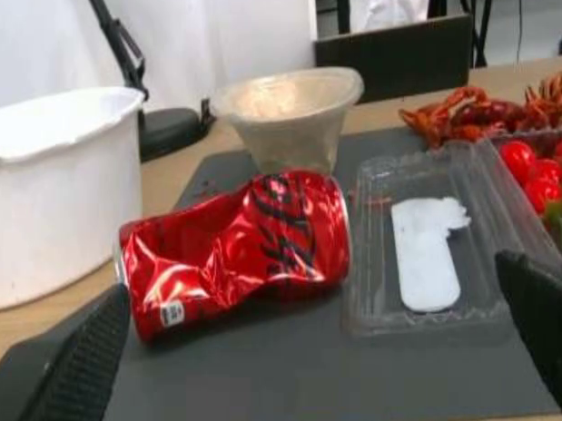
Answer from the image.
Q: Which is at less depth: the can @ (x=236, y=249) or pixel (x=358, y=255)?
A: can @ (x=236, y=249)
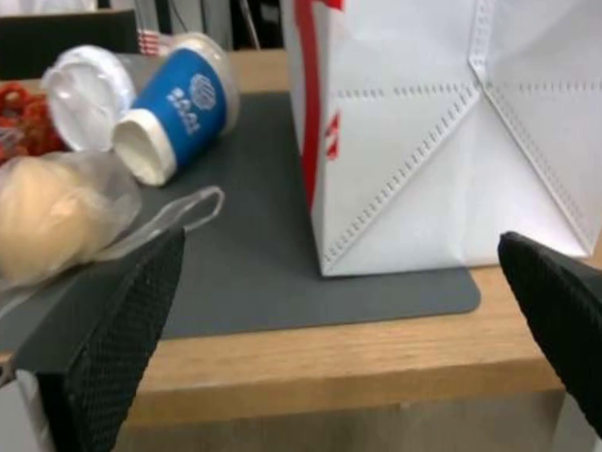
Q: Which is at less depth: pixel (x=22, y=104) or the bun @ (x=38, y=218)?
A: bun @ (x=38, y=218)
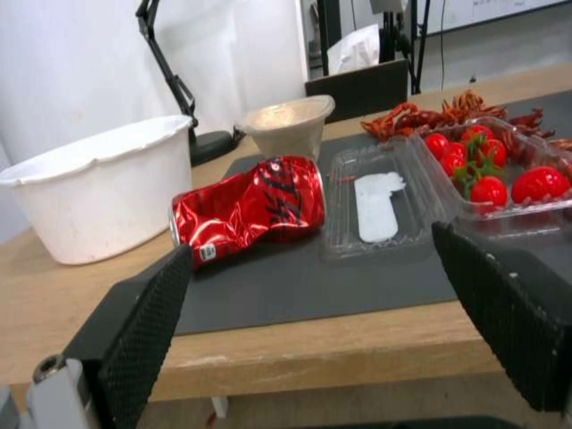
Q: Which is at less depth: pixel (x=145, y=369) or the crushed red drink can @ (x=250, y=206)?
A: pixel (x=145, y=369)
